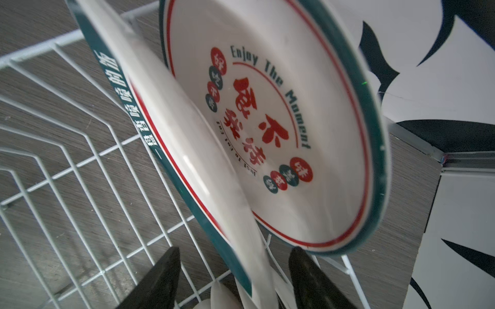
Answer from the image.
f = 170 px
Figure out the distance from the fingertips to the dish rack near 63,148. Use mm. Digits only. 244
